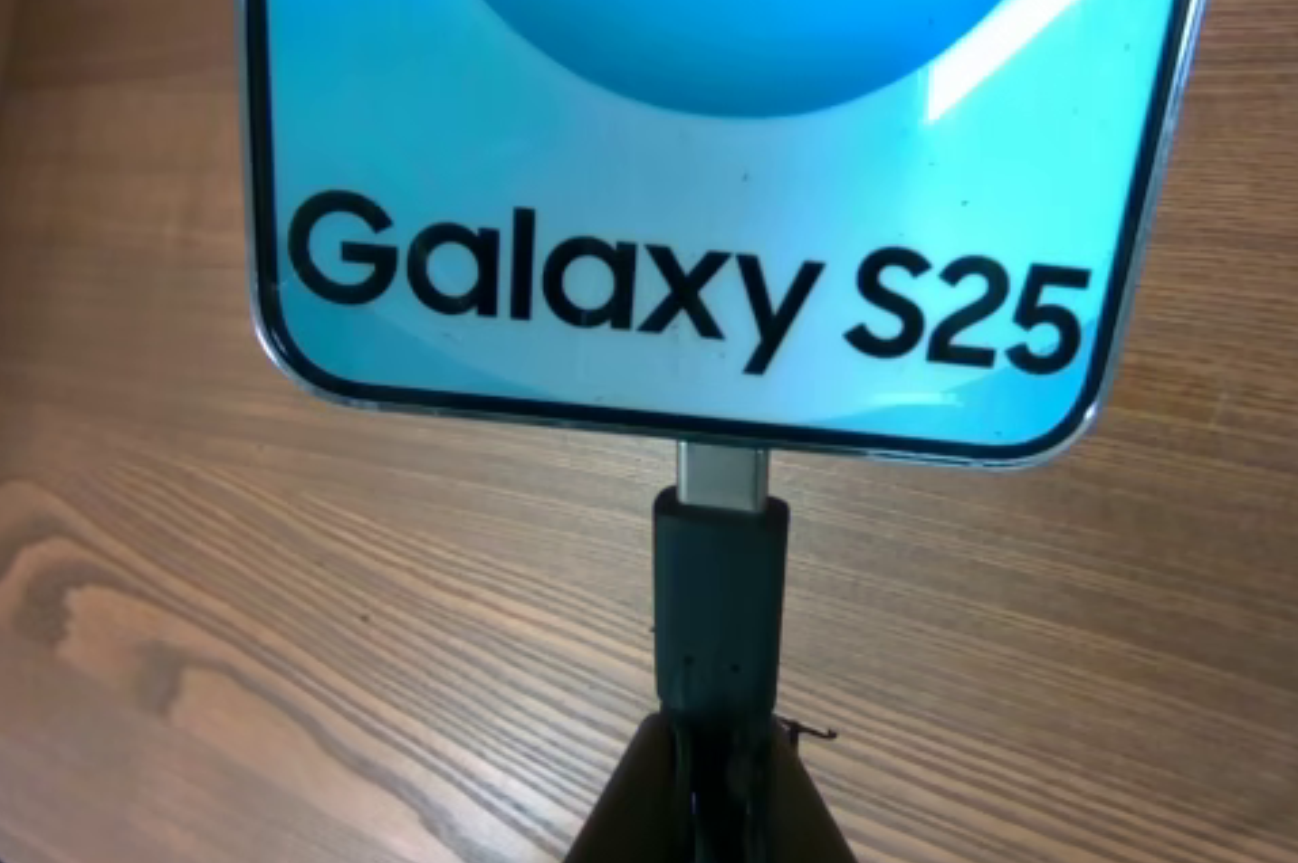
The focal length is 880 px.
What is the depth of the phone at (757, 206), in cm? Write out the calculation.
Physical size ≈ 7.1 cm
Endpoints: (251, 206), (1150, 206)
Apparent size = 1150 − 251 = 899 px
Depth = focal length × physical size / apparent size = 880 × 7.1 / 899 = 6.9 cm
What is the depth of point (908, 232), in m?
0.069
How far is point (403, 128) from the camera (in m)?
0.067
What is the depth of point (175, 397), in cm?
52.9
